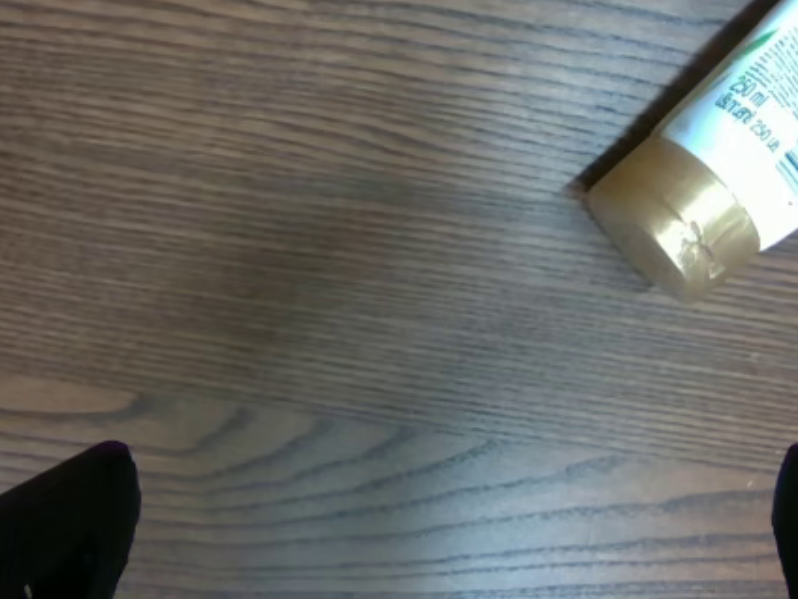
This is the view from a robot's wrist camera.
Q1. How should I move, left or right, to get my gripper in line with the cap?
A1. Right.

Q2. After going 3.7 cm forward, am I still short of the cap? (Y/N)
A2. Y.

